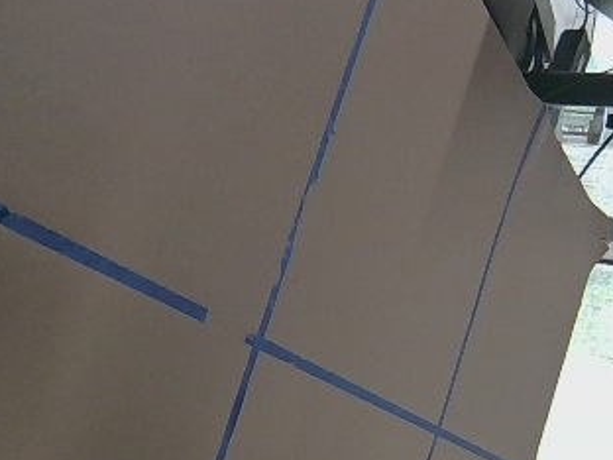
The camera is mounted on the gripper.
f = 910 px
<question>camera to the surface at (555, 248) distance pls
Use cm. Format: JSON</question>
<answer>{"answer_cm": 126.0}</answer>
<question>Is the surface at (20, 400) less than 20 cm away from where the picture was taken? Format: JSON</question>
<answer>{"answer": false}</answer>
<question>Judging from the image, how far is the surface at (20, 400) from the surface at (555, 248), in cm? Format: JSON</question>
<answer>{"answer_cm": 91.2}</answer>
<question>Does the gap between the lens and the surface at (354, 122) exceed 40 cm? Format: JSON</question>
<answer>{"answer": true}</answer>
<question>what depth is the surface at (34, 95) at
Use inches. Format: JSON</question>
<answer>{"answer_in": 18.9}</answer>
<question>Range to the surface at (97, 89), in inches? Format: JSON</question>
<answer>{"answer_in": 20.4}</answer>
